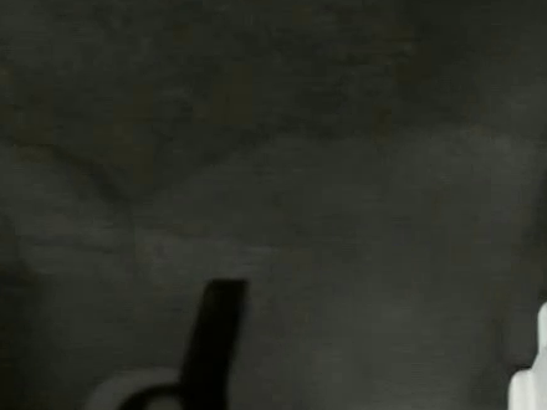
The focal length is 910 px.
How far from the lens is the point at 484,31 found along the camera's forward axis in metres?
0.183

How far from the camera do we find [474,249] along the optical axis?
0.770 ft

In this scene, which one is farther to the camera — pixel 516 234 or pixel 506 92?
pixel 516 234

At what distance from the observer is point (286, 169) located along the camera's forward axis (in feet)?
0.721

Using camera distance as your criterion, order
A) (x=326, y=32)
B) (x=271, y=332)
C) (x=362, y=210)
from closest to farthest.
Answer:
(x=326, y=32) < (x=362, y=210) < (x=271, y=332)

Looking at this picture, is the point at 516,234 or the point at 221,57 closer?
the point at 221,57

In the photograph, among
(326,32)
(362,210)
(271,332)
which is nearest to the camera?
(326,32)

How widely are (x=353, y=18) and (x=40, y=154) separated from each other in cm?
8.7

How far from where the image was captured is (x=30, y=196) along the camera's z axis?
0.781 ft

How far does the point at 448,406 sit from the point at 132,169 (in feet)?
0.458

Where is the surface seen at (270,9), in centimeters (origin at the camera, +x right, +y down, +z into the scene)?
(0.0, -3.9, 18.4)

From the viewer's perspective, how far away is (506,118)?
0.199 metres

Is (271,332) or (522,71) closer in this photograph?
(522,71)

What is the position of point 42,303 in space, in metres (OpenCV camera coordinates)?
(-0.068, 0.029, 0.276)

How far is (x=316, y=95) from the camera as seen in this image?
201mm

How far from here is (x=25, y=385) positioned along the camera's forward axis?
1.040 feet

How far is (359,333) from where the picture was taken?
0.889ft

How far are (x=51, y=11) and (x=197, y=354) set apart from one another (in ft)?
0.308

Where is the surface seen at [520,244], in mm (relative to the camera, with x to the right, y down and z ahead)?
(64, 10, 231)

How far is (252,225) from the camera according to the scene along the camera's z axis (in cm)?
23.8

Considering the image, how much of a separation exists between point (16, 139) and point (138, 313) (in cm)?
7.5

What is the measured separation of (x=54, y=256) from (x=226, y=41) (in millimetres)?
96
